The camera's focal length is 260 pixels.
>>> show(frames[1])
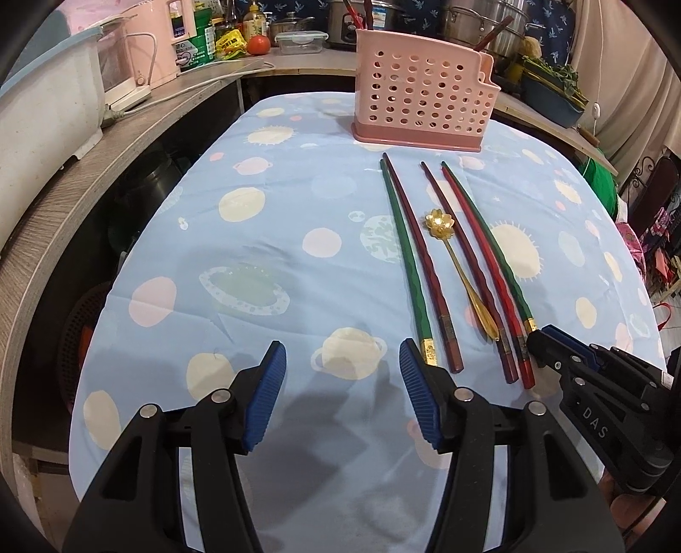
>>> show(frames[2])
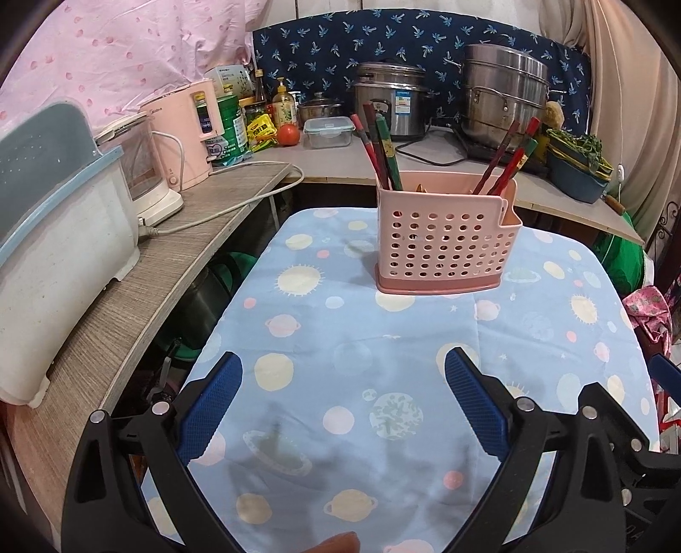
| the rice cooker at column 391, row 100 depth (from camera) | 64.2 cm. |
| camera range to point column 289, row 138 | 74.0 cm. |
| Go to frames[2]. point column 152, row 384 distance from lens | 43.6 cm. |
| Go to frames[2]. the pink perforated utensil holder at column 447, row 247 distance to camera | 29.0 cm. |
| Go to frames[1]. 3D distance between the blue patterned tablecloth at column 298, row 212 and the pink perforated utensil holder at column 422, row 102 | 20.8 cm. |
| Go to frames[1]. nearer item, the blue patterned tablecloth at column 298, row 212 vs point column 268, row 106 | The blue patterned tablecloth at column 298, row 212. |
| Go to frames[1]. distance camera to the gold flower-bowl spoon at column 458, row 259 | 19.8 cm. |
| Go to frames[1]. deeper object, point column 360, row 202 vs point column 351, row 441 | Point column 360, row 202. |
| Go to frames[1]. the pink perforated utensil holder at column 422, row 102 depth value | 25.5 cm. |
